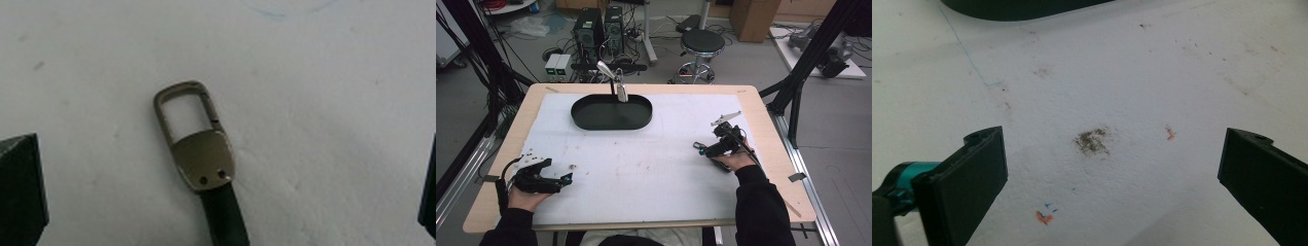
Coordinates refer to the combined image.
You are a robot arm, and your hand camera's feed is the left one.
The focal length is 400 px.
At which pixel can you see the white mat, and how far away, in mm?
[31,24], 157 mm

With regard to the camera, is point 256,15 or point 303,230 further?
point 256,15

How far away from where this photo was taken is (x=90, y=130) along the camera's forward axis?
146 mm

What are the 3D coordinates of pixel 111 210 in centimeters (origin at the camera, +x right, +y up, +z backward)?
(-3.7, -3.1, -13.7)

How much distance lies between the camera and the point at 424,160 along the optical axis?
158 mm

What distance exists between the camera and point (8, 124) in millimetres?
142

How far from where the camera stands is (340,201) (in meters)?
0.148

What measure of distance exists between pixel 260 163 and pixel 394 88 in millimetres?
66

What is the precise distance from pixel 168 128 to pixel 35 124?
0.050m

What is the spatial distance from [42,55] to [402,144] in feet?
0.476

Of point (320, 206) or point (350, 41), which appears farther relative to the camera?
point (350, 41)

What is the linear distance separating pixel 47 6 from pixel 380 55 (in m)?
0.140

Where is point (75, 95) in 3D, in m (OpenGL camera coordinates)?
(-0.055, 0.011, -0.149)

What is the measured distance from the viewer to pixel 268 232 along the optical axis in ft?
0.463

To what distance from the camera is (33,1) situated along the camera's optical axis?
0.528 ft

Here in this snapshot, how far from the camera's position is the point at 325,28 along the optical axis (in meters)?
0.173

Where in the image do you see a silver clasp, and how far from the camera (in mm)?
(194, 134), 141 mm

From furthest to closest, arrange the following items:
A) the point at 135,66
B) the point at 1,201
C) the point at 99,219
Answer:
1. the point at 135,66
2. the point at 99,219
3. the point at 1,201

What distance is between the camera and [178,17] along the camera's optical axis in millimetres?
166
